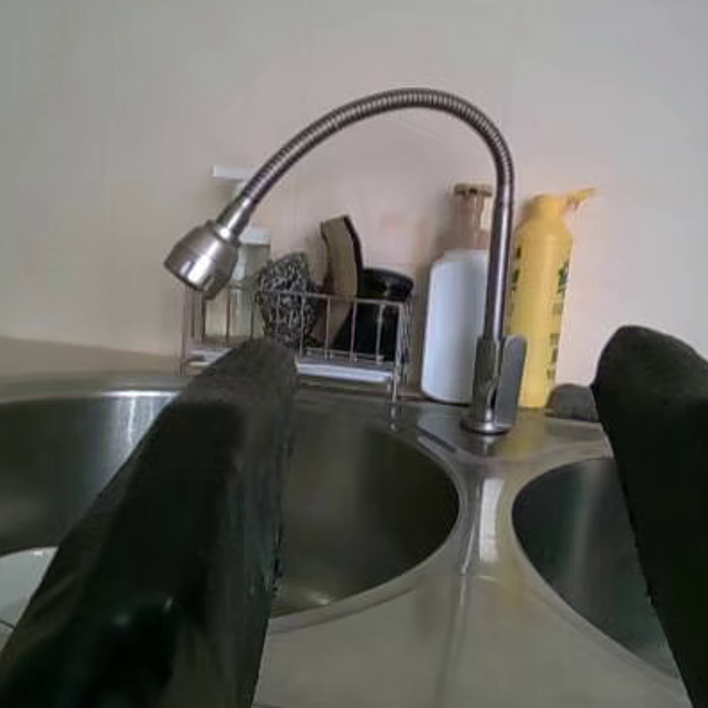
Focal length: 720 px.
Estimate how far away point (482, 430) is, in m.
0.563
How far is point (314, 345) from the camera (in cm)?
64.1
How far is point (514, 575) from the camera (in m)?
0.339
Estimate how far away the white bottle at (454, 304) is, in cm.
61.9
